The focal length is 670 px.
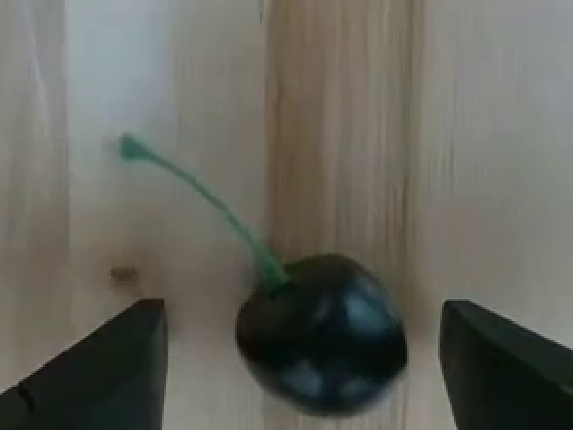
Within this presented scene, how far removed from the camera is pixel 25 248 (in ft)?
0.364

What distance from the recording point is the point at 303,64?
0.353 feet

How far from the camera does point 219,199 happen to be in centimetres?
11.1

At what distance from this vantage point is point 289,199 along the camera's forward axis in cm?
11.2

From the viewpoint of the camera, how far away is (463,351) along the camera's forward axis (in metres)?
0.100

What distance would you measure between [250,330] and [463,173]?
4.4cm

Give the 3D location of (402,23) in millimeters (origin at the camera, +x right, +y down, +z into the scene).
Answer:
(18, -30, 107)

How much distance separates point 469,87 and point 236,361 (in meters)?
0.061

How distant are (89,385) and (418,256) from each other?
6.2 centimetres

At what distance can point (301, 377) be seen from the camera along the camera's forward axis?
0.104 metres

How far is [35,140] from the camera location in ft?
0.353

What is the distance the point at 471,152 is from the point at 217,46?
0.045 meters

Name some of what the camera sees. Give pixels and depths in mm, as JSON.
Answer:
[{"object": "green stem", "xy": [224, 211], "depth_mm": 107}]

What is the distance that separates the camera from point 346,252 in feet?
0.373

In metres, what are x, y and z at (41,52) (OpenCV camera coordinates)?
(-0.039, -0.026, 0.105)
